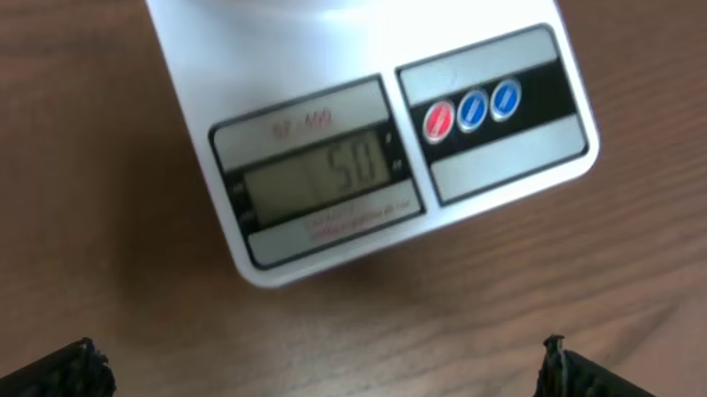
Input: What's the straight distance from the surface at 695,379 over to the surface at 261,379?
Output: Best guess: 17.8 centimetres.
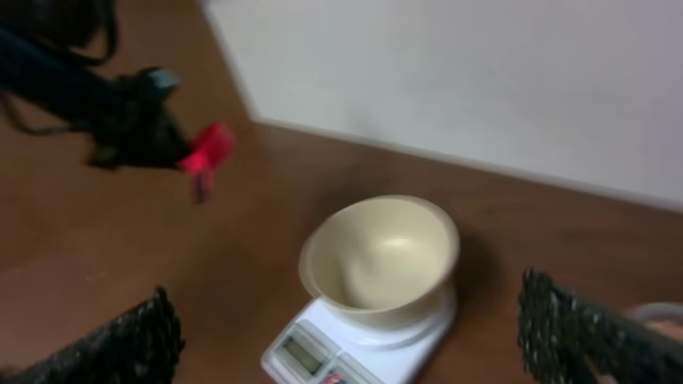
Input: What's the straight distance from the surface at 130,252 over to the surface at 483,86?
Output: Best guess: 73.2 centimetres.
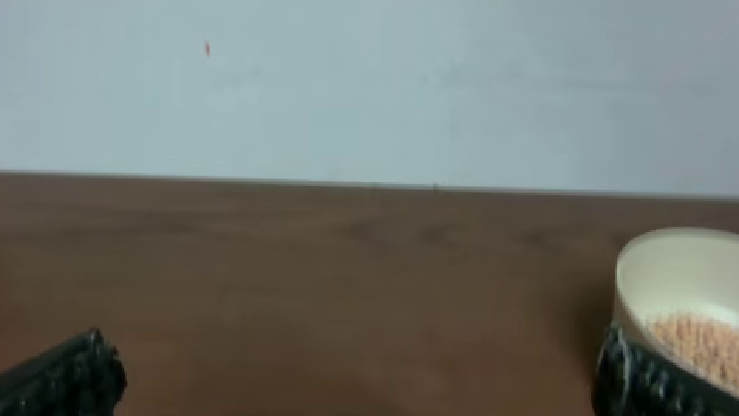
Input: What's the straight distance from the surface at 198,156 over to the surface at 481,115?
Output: Best guess: 34.2 centimetres.
